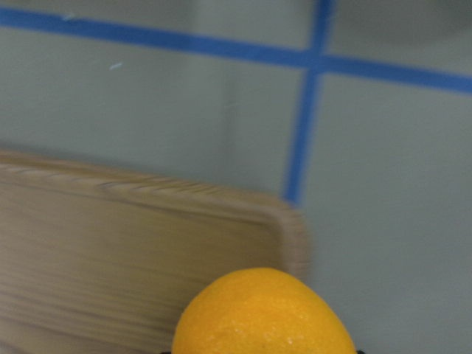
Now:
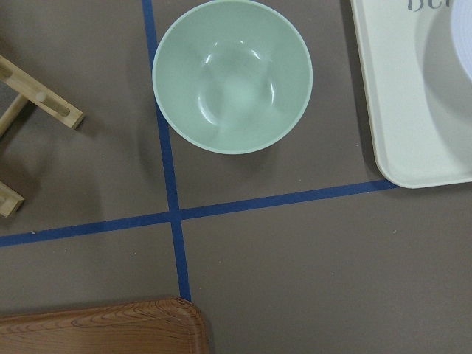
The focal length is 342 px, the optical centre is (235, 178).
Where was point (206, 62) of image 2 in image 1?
out of view
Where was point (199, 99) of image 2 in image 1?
out of view
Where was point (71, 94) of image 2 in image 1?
out of view
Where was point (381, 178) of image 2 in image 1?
out of view
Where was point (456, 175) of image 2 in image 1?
out of view
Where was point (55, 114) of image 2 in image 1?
out of view
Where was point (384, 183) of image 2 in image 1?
out of view
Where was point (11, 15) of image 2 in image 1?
out of view
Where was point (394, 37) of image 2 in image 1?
out of view
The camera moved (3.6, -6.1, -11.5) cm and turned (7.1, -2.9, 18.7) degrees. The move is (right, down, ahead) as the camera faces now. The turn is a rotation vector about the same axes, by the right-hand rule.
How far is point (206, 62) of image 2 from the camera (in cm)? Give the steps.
Match in image 1: out of view, so can't triangulate
Estimated depth ≈ 32.4 cm
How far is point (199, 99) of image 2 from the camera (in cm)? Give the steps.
Match in image 1: out of view, so can't triangulate
Estimated depth ≈ 32.8 cm
